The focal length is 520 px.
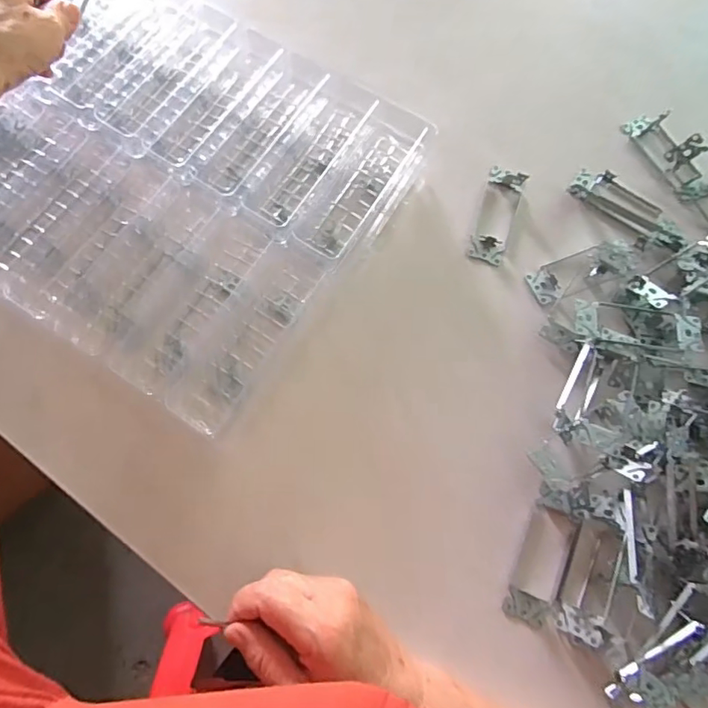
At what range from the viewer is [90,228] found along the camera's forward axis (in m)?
0.440

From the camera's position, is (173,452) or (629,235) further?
(629,235)

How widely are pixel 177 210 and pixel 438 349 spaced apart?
26.1 centimetres

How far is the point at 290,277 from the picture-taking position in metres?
0.438

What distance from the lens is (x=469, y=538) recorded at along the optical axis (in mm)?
439

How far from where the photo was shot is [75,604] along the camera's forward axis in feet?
3.150

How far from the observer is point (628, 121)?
549 mm

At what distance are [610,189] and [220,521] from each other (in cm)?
47.7

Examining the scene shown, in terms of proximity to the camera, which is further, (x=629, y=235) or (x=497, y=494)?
(x=629, y=235)

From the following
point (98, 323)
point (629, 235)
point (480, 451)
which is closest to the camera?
point (98, 323)

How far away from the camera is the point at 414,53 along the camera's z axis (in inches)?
21.78

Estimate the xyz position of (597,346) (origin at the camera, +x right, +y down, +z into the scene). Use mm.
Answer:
(207, -9, 464)

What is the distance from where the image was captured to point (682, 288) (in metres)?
0.493

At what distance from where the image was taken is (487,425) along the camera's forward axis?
0.455 metres

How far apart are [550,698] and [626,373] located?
0.260 meters

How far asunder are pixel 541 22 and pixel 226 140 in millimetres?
392

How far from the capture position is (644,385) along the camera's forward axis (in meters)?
0.473

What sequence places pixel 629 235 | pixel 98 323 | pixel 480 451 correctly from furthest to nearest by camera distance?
pixel 629 235 > pixel 480 451 > pixel 98 323

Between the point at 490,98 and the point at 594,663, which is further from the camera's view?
the point at 490,98

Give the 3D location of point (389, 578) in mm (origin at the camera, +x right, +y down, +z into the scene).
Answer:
(26, 179, 432)

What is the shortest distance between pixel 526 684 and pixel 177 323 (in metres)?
0.385

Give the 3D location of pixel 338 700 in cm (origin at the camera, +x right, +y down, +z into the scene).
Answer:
(-1.0, 17.8, 28.1)

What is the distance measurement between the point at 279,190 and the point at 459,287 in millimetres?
188
